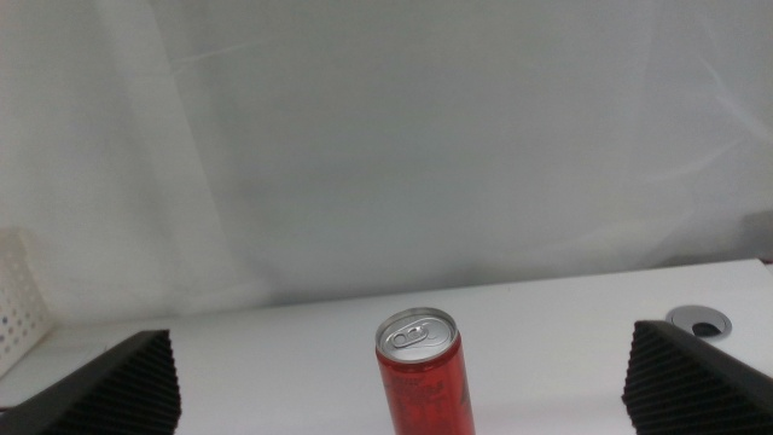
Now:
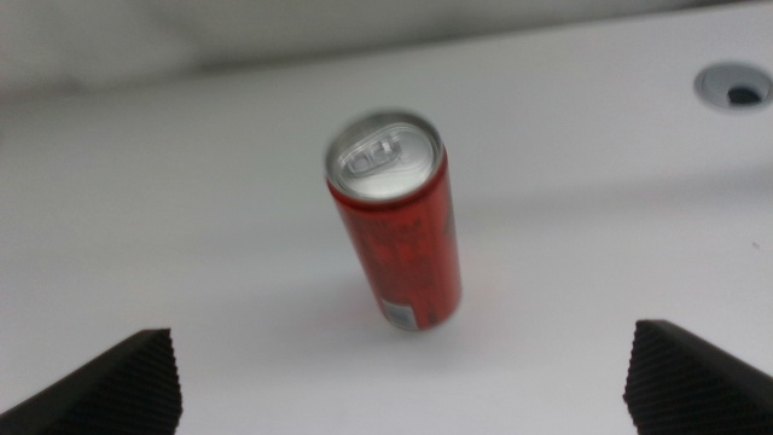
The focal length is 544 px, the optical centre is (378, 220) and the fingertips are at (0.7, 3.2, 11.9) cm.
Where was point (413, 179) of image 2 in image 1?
[436, 349]
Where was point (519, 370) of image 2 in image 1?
out of view
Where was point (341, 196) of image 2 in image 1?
[384, 358]
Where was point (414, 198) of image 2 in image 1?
[437, 362]
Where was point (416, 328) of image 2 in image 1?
out of view
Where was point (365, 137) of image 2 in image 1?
[404, 323]
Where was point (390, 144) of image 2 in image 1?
[421, 327]
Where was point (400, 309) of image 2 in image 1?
out of view
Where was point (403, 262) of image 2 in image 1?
[429, 423]
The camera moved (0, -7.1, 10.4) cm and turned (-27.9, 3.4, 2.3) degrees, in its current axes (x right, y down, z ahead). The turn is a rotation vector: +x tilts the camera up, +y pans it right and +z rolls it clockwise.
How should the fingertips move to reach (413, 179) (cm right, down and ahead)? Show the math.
Same point in image 1: (436, 349)
Lens distortion: small
With the camera's turn undone = (436, 349) rotated by (27.9, -3.4, -2.3) degrees = (403, 77)
Parallax in y = 77 - 179 = -102 px
Pixels from centre = 77 - 220 = -143 px
Depth = (focal length * move down - pixels from centre * move ahead) / parallax = (544 * (-7.1) - (-143) * 10.4) / (-102) = (-3862.4 - (-1487.2)) / (-102) = -2375.2 / (-102) = 23.3 cm
Right of the camera = (x - centre x) * depth / focal length = (413 - 378) * 23.3 / 544 = 1.5 cm
Down from the camera = (y - centre y) * depth / focal length = (179 - 220) * 23.3 / 544 = -1.8 cm
Offset = (right, down, depth) - fingertips = (1.5, -1.8, 23.3) - (0.7, 3.2, 11.9) = (0.8, -5.0, 11.4) cm
Between the fingers? no
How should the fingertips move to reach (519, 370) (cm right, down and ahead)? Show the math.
Same point in image 1: out of view, so can't triangulate
Estimated depth ≈ 32.0 cm
Right of the camera = (x - centre x) * depth / focal length = (519 - 378) * 32.0 / 544 = 8.3 cm
Down from the camera = (y - centre y) * depth / focal length = (370 - 220) * 32.0 / 544 = 8.8 cm
Offset = (right, down, depth) - fingertips = (8.3, 8.8, 32.0) - (0.7, 3.2, 11.9) = (7.6, 5.6, 20.1) cm
Between the fingers? no
